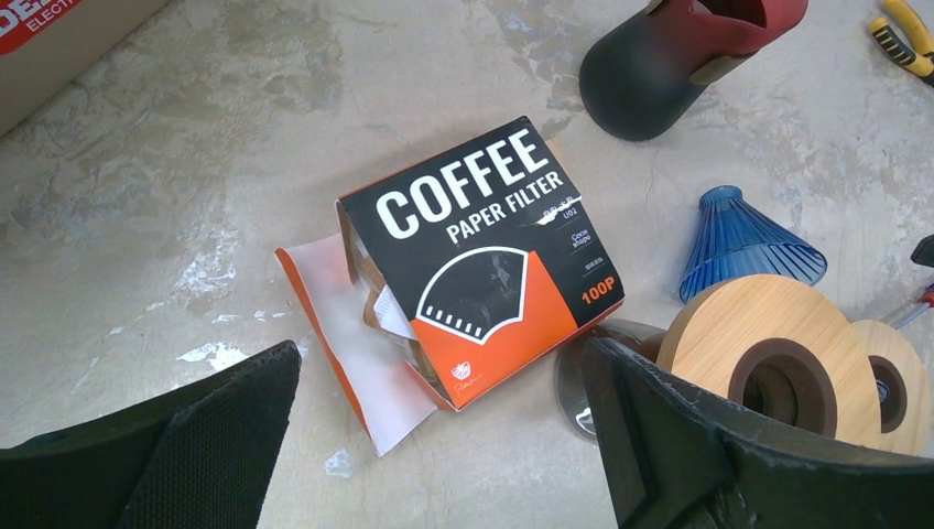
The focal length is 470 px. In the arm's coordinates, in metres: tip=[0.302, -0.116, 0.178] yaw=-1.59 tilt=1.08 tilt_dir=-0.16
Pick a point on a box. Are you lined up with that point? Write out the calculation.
Box: at (468, 278)
Going straight down, the gripper lands at: (397, 360)
Gap right in the image ≈ 0.033 m
Gap up in the image ≈ 0.045 m
Image right, in the arm's axes = (cos(yaw), sin(yaw)) = (cos(-1.59), sin(-1.59)) = (-0.019, -1.000)
Image up, in the arm's axes = (-sin(yaw), cos(yaw)) = (1.000, -0.019)
Move = gap right · image right + gap up · image up = 0.033 · (-0.019, -1.000) + 0.045 · (1.000, -0.019) = (0.044, -0.034) m
Goal = tip + move = (0.302, -0.116) + (0.044, -0.034) = (0.346, -0.150) m
Distance to move = √(0.044² + (-0.034)²) = 0.056 m
Lined up (within 0.02 m)? 0.056 ≥ 0.02, so no
